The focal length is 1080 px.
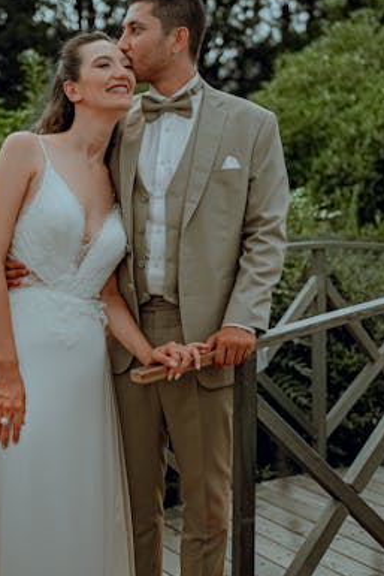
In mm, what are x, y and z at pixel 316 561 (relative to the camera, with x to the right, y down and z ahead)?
(371, 820, 3304)

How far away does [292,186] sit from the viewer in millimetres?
9447

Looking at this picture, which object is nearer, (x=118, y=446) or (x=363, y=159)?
(x=118, y=446)

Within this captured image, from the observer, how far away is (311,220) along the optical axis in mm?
7517

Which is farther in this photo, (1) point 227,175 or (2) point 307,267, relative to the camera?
(2) point 307,267

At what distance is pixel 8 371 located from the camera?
2.95m

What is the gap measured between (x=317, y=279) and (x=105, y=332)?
2247 millimetres

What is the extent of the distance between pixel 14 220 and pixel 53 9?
16.5 metres

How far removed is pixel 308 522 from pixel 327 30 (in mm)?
9282

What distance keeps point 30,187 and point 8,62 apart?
16141mm

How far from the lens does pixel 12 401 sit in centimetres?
294

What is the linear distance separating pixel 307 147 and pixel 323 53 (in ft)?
7.32

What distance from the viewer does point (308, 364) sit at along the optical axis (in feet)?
18.9

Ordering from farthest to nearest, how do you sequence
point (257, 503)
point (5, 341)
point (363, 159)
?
1. point (363, 159)
2. point (257, 503)
3. point (5, 341)

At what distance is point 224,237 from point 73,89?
0.61 meters

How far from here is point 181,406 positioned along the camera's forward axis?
313 cm

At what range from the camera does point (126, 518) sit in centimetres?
317

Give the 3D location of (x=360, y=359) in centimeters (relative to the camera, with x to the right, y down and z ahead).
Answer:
(90, 38, 584)

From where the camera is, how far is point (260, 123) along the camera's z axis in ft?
10.1

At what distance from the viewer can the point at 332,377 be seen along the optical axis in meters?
5.78

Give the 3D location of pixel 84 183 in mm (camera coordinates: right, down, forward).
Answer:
(-311, -302, 3087)

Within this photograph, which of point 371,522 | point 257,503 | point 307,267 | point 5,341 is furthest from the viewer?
point 307,267

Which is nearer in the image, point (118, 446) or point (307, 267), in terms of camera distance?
point (118, 446)
